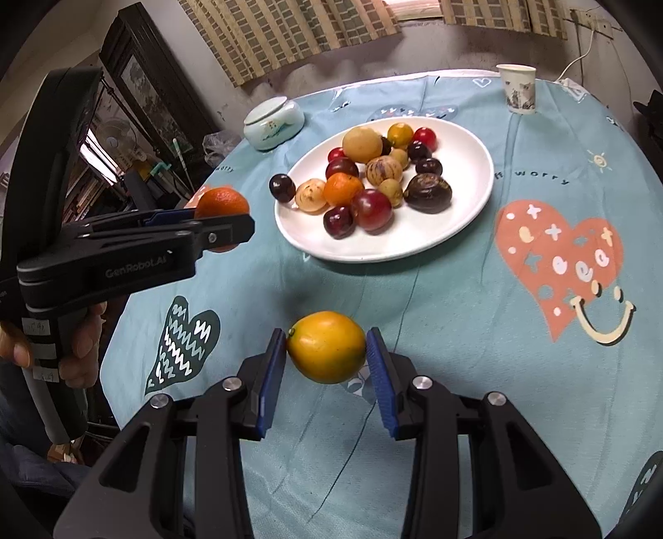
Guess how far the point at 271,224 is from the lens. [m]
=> The point at 271,224 appears at a camera distance of 0.329 metres.
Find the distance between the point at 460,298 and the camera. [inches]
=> From the lens, the point at 460,298 is about 7.2 inches away.
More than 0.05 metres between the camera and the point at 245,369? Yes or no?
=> yes
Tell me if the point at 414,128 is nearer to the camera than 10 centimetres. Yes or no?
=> no
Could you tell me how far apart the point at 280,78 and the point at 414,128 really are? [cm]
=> A straight line from the point at 280,78 to the point at 414,128 would be 111.2 centimetres long.
